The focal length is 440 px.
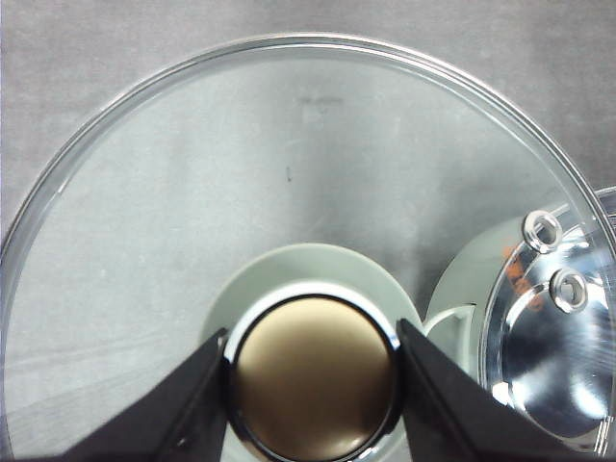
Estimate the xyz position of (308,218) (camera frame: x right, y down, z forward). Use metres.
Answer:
(-0.012, -0.012, 0.416)

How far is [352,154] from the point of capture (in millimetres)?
430

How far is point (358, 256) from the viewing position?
124 millimetres

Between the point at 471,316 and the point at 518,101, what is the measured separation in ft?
0.881

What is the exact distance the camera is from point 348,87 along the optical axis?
445 millimetres

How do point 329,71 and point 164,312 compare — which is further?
point 329,71

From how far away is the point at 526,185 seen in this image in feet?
1.410

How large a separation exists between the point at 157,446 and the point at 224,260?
0.346m

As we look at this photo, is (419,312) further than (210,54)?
Yes

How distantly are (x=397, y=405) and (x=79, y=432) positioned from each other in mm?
377

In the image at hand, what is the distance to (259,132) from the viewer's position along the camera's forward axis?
431mm

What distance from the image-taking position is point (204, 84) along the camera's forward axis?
0.440 m

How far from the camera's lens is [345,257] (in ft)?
0.392

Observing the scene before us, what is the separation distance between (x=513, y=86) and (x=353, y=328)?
432 millimetres

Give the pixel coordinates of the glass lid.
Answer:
(290, 173)

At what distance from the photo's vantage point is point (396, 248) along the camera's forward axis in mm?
412

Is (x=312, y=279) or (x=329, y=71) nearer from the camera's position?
(x=312, y=279)

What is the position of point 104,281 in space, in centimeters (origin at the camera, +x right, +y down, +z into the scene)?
(-19.5, 4.6, 39.7)
